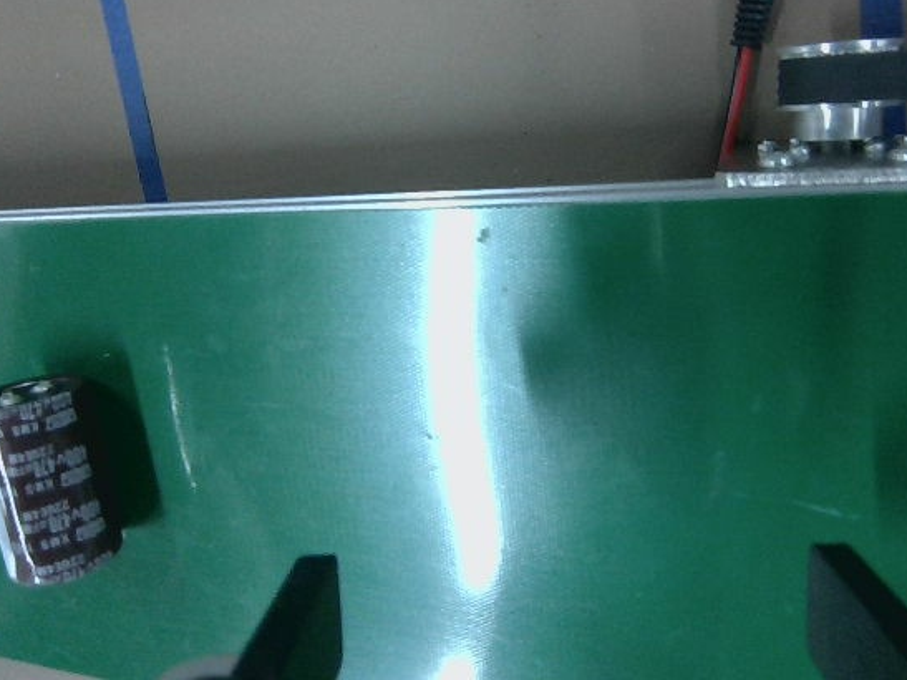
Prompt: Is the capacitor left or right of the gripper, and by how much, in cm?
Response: left 13.5

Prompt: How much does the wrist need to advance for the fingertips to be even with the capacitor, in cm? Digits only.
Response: 4.5

